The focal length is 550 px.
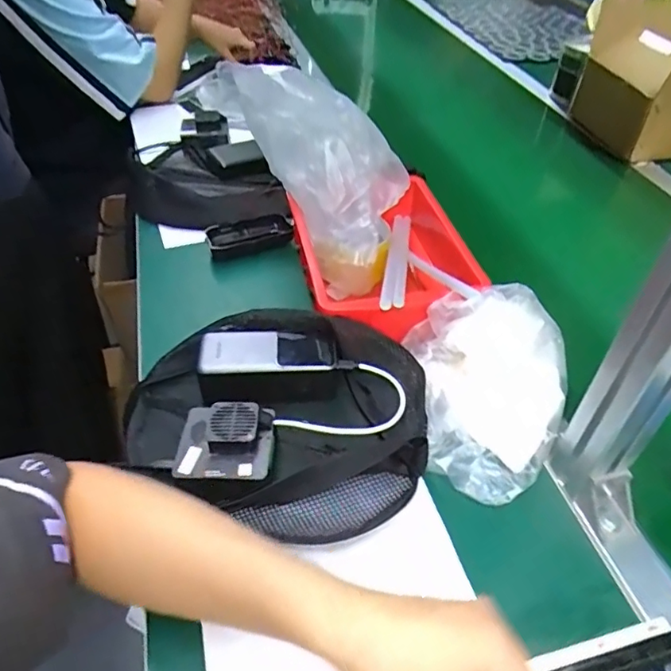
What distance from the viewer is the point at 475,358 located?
0.550m

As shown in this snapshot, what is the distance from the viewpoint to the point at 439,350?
547 millimetres

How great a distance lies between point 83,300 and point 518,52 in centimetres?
114.3

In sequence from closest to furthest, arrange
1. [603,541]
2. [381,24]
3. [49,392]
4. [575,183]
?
1. [603,541]
2. [575,183]
3. [49,392]
4. [381,24]

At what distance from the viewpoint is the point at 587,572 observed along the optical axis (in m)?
0.423

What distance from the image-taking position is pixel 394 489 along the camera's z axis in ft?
1.509

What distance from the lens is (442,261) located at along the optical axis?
0.735m

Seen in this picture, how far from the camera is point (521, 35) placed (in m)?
1.361

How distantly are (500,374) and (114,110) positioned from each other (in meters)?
1.055

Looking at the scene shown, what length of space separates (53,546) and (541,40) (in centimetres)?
149.8

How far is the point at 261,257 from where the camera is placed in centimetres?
70.8

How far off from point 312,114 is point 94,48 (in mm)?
667

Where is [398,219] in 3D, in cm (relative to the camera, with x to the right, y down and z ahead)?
(8.4, -15.3, 73.2)

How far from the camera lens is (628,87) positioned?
912mm

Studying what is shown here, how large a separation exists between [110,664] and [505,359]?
637mm

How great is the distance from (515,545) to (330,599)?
19.4 cm

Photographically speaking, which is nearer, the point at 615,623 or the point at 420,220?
the point at 615,623

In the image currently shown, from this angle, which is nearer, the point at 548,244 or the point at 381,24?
the point at 548,244

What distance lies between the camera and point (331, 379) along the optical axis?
1.767 feet

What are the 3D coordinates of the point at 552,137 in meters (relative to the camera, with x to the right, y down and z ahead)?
(0.447, -0.408, 1.138)

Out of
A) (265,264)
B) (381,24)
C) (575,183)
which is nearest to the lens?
(265,264)

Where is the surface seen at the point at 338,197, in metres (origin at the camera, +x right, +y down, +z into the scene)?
(0.003, -0.142, 0.571)

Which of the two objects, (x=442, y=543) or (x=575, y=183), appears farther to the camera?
(x=575, y=183)
